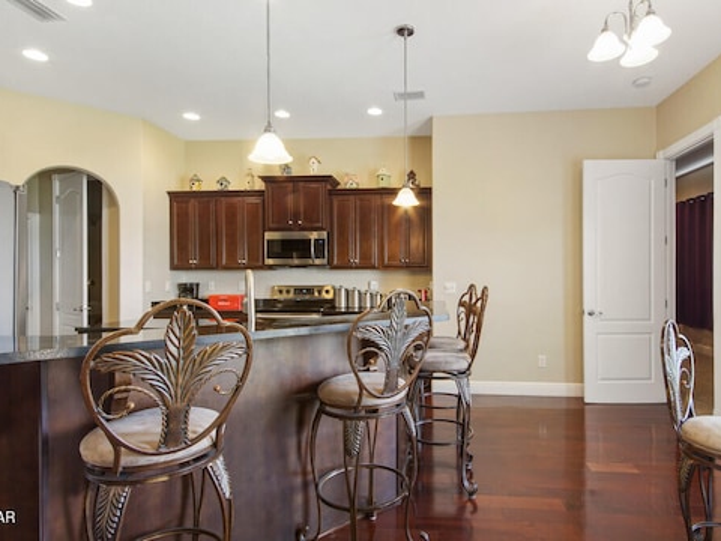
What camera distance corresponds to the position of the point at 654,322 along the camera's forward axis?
3843mm

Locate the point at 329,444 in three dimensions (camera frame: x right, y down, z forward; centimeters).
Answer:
(-14, 86, 216)

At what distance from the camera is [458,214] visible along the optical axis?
4.44 meters

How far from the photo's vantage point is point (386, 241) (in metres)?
5.01

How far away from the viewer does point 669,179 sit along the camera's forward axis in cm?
382

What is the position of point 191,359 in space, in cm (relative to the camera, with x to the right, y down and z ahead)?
(-49, 26, 133)

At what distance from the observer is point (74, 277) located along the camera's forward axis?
5.04m

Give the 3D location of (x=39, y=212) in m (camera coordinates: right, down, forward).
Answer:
(-3.58, -0.66, 5.29)

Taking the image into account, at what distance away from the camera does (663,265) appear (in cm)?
382

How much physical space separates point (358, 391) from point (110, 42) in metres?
3.21

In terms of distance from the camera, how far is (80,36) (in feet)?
10.8

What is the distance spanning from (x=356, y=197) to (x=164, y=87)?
84.0 inches

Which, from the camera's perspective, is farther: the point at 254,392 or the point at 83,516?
the point at 254,392

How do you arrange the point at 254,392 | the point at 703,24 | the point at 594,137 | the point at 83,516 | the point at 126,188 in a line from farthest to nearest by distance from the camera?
the point at 126,188, the point at 594,137, the point at 703,24, the point at 254,392, the point at 83,516

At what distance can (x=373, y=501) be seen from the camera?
88.4 inches

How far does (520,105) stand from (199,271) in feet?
14.0

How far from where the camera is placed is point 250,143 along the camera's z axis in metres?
5.72

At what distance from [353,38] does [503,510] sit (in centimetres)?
320

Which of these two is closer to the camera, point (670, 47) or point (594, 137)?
point (670, 47)

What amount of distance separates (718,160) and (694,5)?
1.18 metres

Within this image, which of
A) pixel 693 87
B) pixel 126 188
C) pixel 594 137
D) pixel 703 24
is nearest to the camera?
pixel 703 24

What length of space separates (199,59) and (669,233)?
4.41 meters

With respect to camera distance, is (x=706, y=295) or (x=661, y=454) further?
(x=706, y=295)
